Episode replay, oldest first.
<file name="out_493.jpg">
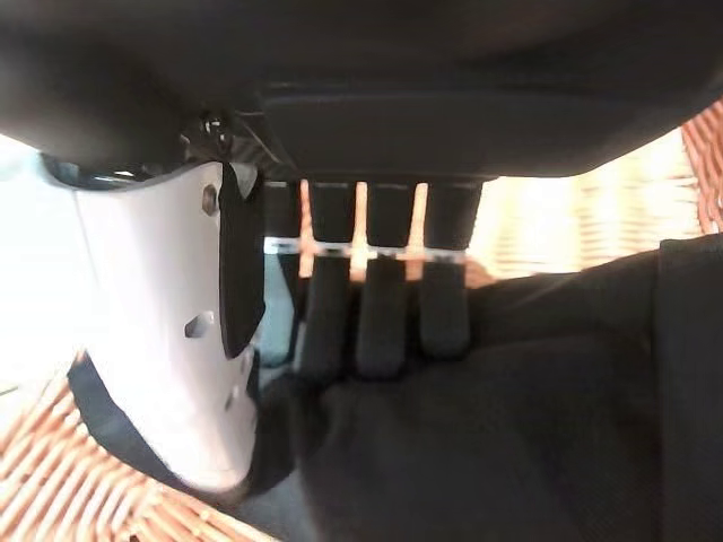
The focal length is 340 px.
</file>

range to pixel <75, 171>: 2.4in
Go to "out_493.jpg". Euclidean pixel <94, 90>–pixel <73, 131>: 0.3in
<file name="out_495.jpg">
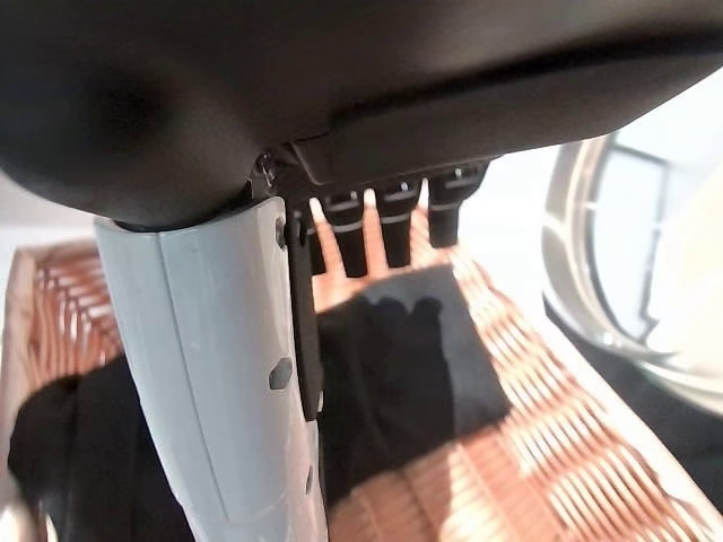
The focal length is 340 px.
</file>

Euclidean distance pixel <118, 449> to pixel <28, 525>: 1.9in
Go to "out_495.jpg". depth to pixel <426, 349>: 9.9in
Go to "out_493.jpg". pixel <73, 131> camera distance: 2.1in
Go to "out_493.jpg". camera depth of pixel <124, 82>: 2.0in
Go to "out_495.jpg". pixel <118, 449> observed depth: 7.8in
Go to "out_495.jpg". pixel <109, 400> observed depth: 8.0in
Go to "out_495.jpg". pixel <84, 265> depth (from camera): 8.3in
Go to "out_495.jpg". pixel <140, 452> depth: 8.0in
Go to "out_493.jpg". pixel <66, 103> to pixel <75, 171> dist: 0.6in
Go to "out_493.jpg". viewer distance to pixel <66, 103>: 1.9in
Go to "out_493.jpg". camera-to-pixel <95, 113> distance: 2.0in
